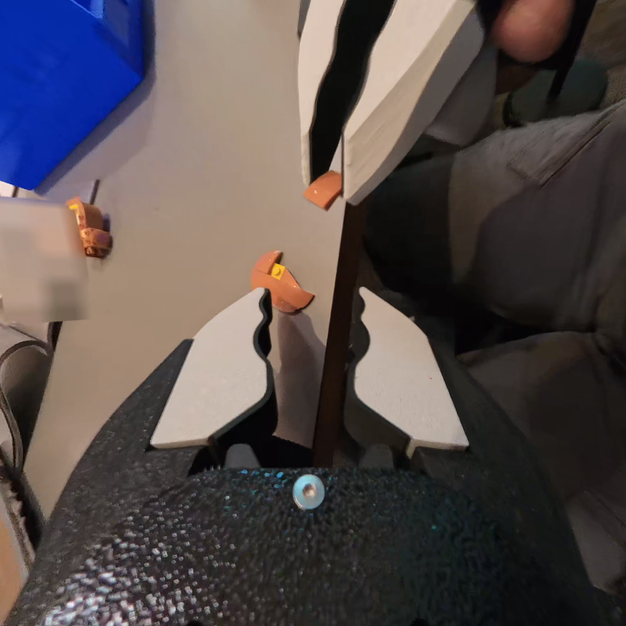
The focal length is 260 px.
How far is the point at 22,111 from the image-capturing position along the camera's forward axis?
0.282 m

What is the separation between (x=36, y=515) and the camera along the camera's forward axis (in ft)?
0.787

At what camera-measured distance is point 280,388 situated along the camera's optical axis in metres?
0.147

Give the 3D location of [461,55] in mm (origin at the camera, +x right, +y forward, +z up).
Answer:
(40, 72, 70)

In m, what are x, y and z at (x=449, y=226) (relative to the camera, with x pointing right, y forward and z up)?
(0.149, 0.287, 0.095)

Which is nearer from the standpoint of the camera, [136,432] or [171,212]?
[136,432]

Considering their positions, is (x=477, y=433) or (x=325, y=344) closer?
(x=477, y=433)

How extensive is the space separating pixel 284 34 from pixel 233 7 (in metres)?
0.085

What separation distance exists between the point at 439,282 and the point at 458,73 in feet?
0.890

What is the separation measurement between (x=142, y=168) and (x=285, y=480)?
0.309 meters

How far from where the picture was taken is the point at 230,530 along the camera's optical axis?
4.4 cm

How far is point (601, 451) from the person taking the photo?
0.649 feet

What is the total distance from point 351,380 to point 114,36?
14.67 inches

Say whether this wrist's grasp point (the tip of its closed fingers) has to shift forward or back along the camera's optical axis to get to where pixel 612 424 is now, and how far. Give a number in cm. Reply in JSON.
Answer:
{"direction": "forward", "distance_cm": 5.6}

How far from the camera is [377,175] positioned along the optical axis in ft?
0.301

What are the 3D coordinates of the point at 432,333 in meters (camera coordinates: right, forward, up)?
(0.194, 0.425, -0.034)

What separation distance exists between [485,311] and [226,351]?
1.149ft

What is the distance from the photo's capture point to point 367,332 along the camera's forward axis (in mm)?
95

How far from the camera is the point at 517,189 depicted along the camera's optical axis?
23.9 centimetres

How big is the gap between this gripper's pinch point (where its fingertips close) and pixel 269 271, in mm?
33

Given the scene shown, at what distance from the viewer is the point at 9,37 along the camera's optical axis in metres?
0.225

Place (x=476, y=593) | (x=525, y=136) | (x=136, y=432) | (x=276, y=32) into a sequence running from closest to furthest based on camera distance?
1. (x=476, y=593)
2. (x=136, y=432)
3. (x=276, y=32)
4. (x=525, y=136)

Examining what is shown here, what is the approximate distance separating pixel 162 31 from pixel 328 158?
0.333 meters

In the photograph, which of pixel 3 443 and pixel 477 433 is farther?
pixel 3 443

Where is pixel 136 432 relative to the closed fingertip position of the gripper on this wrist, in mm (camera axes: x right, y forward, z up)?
(-41, -80, -39)

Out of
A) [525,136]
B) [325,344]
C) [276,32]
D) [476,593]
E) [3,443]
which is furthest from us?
[3,443]

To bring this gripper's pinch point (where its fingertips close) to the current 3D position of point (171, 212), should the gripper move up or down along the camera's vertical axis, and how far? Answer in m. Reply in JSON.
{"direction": "up", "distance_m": 0.074}
